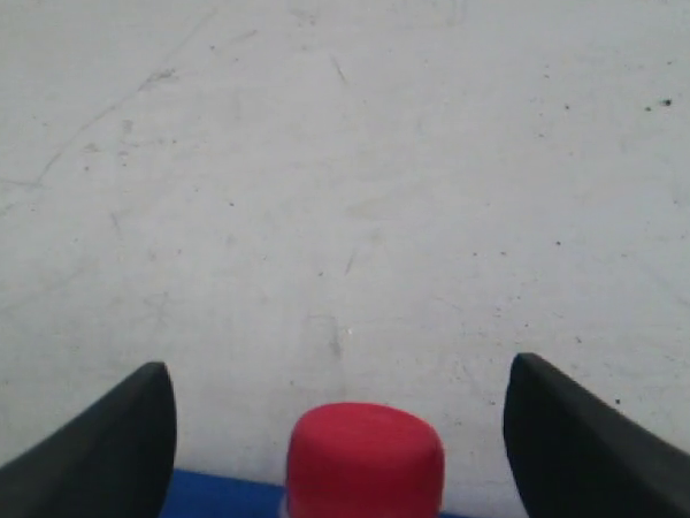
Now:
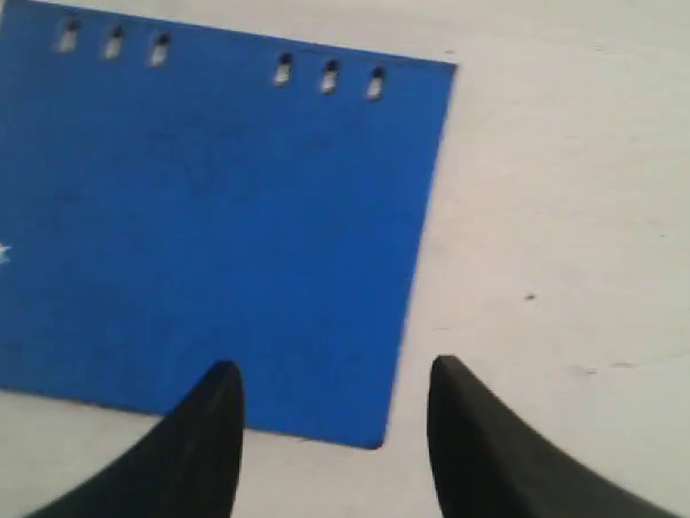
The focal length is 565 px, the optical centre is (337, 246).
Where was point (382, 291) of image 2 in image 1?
out of view
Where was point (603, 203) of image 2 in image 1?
out of view
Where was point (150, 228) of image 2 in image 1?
out of view
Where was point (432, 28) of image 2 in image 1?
out of view
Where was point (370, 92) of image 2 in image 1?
out of view
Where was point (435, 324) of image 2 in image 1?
out of view
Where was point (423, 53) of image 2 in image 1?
out of view
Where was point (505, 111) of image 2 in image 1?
out of view
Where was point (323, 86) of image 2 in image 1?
out of view
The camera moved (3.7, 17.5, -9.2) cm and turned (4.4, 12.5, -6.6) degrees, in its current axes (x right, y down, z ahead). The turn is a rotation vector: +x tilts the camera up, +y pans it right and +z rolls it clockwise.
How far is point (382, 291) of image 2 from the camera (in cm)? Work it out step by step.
Same point in image 1: out of view, so can't triangulate
Estimated depth: about 22.6 cm
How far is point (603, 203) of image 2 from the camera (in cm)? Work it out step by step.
Same point in image 1: out of view, so can't triangulate
Estimated depth: about 24.5 cm
